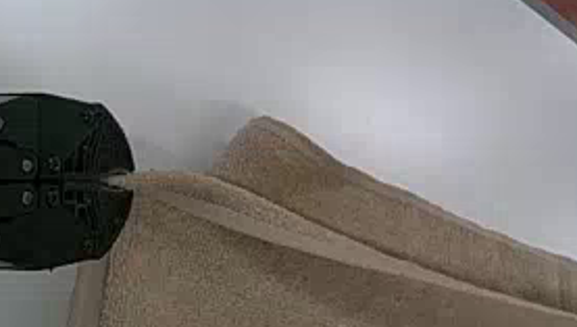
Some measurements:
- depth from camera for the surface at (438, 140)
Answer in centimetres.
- Roughly 38.1 centimetres.
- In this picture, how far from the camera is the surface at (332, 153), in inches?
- Roughly 12.7 inches.
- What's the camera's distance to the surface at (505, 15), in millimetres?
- Roughly 486 millimetres.
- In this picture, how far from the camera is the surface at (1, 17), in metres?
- Roughly 0.239 metres.
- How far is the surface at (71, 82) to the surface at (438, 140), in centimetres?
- Roughly 28.0 centimetres.
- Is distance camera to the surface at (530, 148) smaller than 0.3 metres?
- No.
